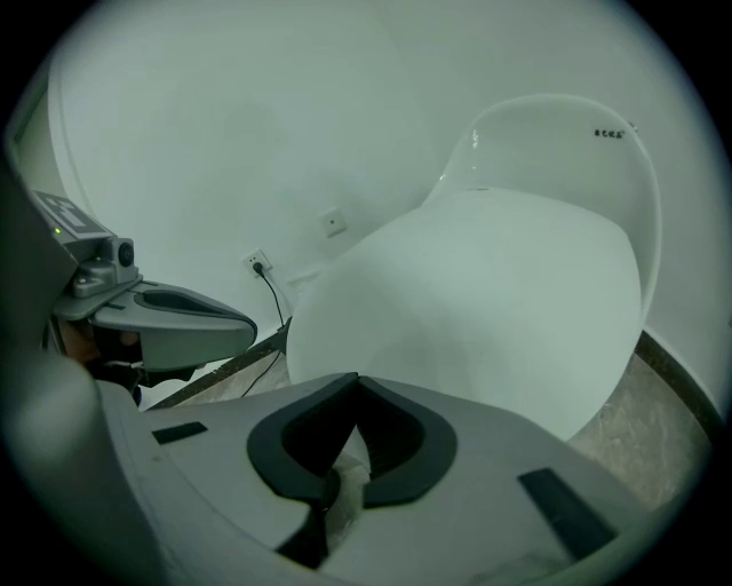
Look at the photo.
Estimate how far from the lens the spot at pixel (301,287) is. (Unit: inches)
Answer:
27.9in.
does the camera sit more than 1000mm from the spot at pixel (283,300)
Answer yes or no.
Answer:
No.
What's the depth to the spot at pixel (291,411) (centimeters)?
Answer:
6.2cm.
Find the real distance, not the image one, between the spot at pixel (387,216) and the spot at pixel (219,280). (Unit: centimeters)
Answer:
72.6cm.
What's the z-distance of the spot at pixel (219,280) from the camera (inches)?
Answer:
21.6in.
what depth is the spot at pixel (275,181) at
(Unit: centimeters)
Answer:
47.1cm.
